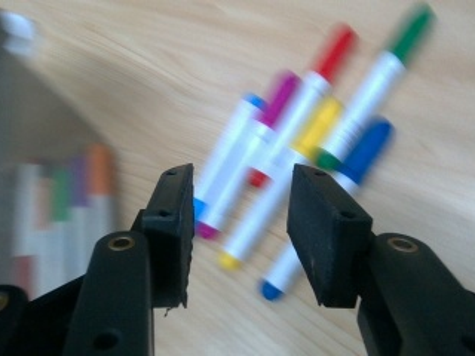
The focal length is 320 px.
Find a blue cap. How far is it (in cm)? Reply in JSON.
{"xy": [362, 156], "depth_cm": 20.1}
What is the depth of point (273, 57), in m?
0.26
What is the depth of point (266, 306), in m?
0.20
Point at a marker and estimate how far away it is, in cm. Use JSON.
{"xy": [388, 68], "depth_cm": 21.4}
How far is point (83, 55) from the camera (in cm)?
33.0
